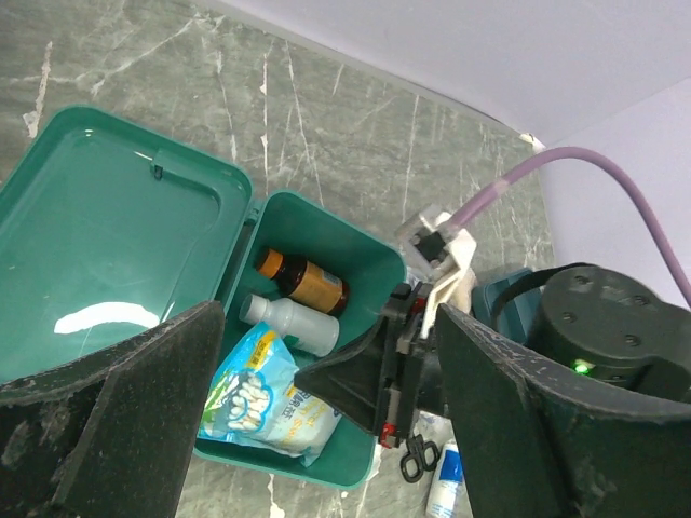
### Tell me the distance from the viewpoint to point 566,93. Use cm.
About 75.7 centimeters

### Point 674,38 is how far from the camera (cm)?
About 63.8 centimeters

### how far away is point 570,108 from the camera in this shot
Use cm.
About 80.2 centimeters

### Which is further off, point 185,399 or point 685,318?
Point 685,318

### Point 572,291 nearer to the lens than point 419,109? Yes or no?
Yes

